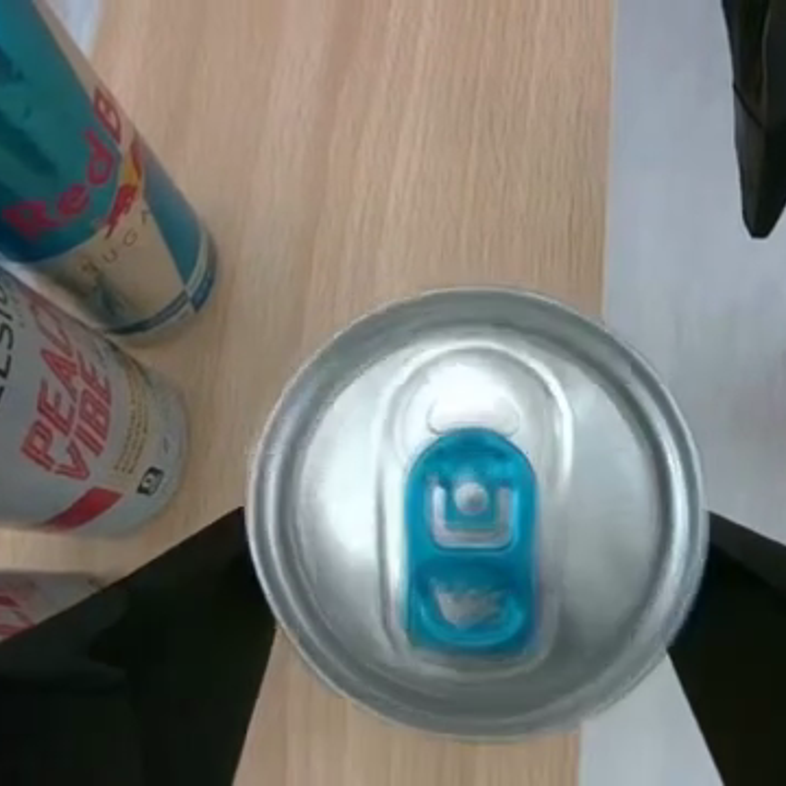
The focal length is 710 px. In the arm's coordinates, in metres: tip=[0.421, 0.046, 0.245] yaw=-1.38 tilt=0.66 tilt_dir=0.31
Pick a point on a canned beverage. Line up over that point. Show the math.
Canned beverage: pixel (477, 514)
Where the gripper would land: (458, 522)
Gap right in the image ≈ 0.002 m
Gap up in the image ≈ -0.004 m
Image right, in the arm's axes = (cos(yaw), sin(yaw)) = (cos(-1.38), sin(-1.38)) = (0.190, -0.982)
Image up, in the arm's axes = (-sin(yaw), cos(yaw)) = (0.982, 0.190)
Move = gap right × image right + gap up × image up = 0.002 × (0.190, -0.982) + (-0.004) × (0.982, 0.190) = (-0.004, -0.003) m
New position = tip + move = (0.421, 0.046) + (-0.004, -0.003) = (0.417, 0.043) m
Length of the move = √((-0.004)² + (-0.003)²) = 0.005 m
Lined up already (within 0.02 m)? 0.005 < 0.02, so yes
